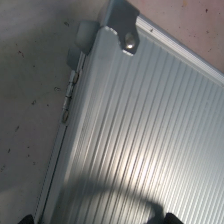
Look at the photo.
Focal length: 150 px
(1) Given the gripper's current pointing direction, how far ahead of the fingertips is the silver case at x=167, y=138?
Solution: About 1.6 cm.
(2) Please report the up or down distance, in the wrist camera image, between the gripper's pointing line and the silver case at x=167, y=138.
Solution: Go 4.0 cm up.
